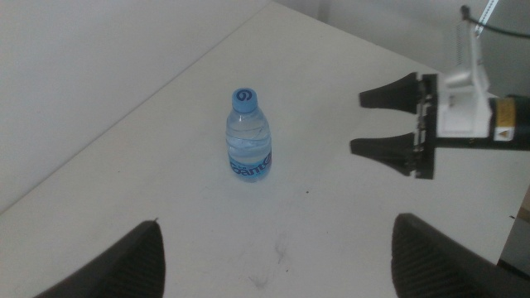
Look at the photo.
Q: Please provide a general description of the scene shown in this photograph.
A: A clear plastic bottle with a blue cap and a blue label stands on a plain, pale surface. A robotic arm with a dark two-fingered gripper extends into view from the right. Two dark, blurred shapes appear at the bottom edge of the photograph.
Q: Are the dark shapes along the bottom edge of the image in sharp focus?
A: No, they are blurred.
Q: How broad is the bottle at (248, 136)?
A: approximately 6.3 centimeters
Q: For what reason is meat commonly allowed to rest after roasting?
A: Resting helps the meat retain its juices when it is carved.
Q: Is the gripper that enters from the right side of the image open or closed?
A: It is open.
